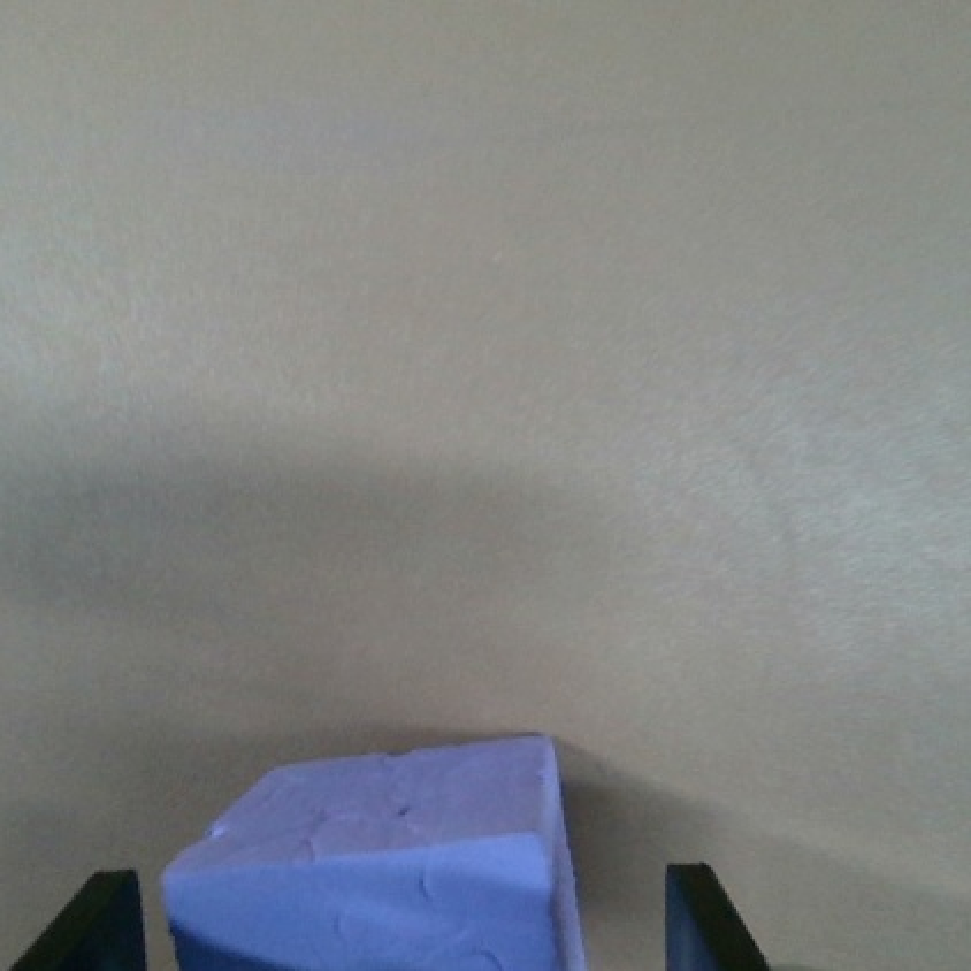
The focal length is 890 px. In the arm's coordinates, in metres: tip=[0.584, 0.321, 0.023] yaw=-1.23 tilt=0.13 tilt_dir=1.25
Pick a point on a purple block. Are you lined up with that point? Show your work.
Purple block: pixel (376, 910)
Where the gripper would land: (407, 879)
Error right in the picture ≈ 0.002 m
Error up in the picture ≈ 0.011 m (measured in the arm's xy plane; from this camera angle, the point appears below the landing spot)
Picture right, in the arm's axes = (cos(yaw), sin(yaw)) = (cos(-1.23), sin(-1.23)) = (0.334, -0.942)
Picture up, in the arm's axes = (-sin(yaw), cos(yaw)) = (0.942, 0.334)
Move = error right × picture right + error up × picture up = 0.002 × (0.334, -0.942) + 0.011 × (0.942, 0.334) = (0.011, 0.002) m
New position = tip + move = (0.584, 0.321) + (0.011, 0.002) = (0.595, 0.323) m
Length of the move = √(0.011² + 0.002²) = 0.011 m
Lined up (within 0.02 m)? 0.011 < 0.02, so yes
